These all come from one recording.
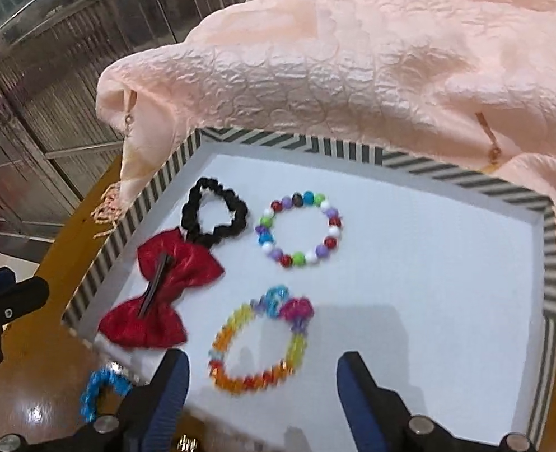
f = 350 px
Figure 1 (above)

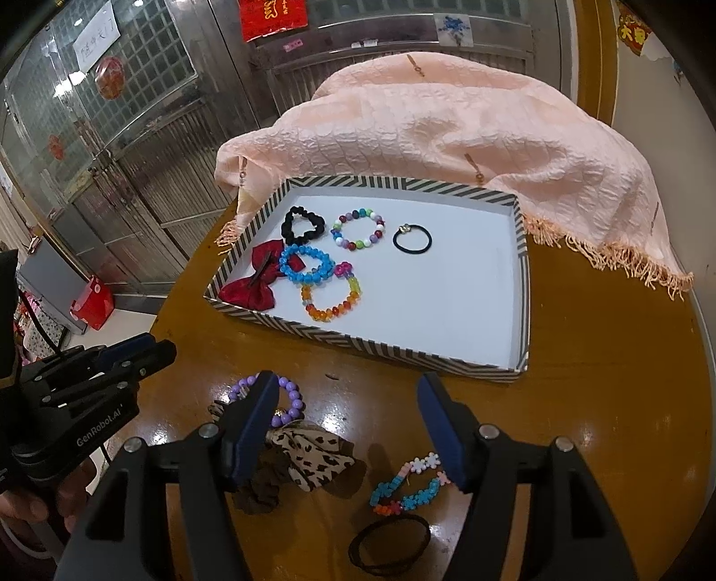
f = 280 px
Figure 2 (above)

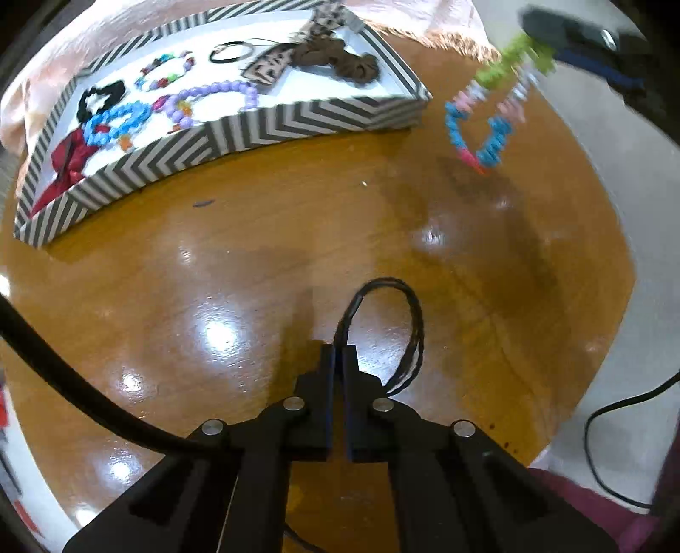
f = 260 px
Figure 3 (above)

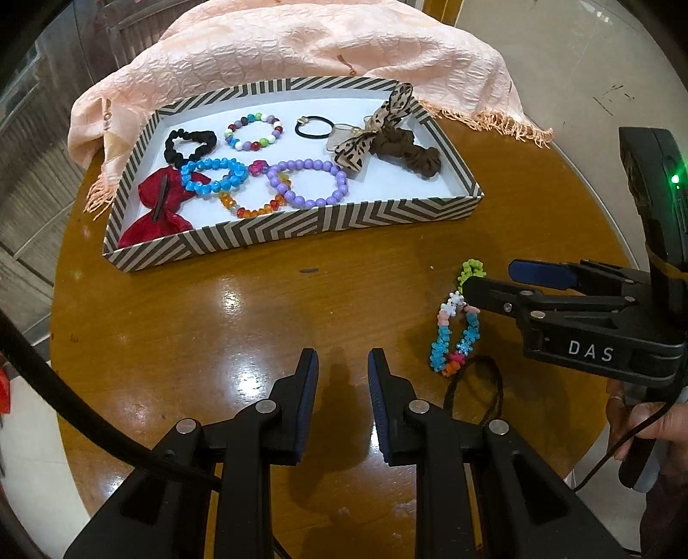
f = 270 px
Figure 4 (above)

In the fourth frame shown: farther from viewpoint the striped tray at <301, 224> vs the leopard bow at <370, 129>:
The leopard bow.
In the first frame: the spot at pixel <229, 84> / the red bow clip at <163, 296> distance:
193 mm.
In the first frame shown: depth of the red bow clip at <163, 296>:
243 mm.
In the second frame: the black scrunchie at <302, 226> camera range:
362 mm.
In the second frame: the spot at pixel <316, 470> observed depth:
158 mm.
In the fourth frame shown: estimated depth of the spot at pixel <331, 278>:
194 mm.
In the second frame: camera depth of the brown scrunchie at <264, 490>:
178 mm.
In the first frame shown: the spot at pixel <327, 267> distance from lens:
243 mm.
